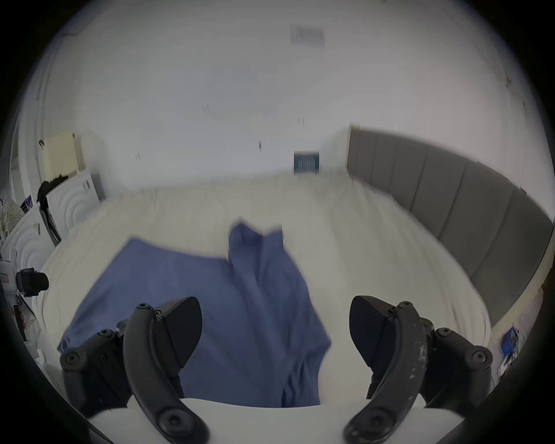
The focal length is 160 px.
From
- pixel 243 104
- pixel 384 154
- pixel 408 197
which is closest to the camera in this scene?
pixel 408 197

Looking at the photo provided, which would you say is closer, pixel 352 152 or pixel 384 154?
pixel 384 154

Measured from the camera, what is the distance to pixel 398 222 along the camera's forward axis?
45.0cm

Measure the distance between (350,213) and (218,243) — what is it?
0.45m

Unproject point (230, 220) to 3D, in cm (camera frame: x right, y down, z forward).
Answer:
(-16.1, -0.5, 54.3)

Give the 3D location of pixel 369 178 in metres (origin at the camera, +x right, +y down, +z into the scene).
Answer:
(0.458, -0.220, 0.719)

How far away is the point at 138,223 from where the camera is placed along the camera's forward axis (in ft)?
1.80

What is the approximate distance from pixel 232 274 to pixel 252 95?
1.01 meters

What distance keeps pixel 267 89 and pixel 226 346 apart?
1.17 m

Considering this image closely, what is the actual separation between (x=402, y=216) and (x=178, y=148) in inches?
51.43

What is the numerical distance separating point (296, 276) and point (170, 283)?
0.27 m

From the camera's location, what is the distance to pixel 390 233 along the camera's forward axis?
425mm

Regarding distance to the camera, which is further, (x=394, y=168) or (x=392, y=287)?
(x=394, y=168)

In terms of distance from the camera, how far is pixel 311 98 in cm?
83.5

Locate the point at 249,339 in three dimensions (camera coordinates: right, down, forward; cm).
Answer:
(-4.8, 19.8, 23.1)

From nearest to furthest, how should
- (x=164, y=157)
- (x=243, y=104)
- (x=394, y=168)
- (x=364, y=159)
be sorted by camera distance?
(x=394, y=168) → (x=364, y=159) → (x=243, y=104) → (x=164, y=157)

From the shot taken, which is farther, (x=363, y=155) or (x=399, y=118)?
(x=399, y=118)

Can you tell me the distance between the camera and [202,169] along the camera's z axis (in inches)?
40.34

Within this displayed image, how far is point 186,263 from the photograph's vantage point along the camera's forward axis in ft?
1.21

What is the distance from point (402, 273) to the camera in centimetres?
31.3

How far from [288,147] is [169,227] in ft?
2.78

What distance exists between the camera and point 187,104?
0.78m

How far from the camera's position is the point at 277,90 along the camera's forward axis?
797 mm
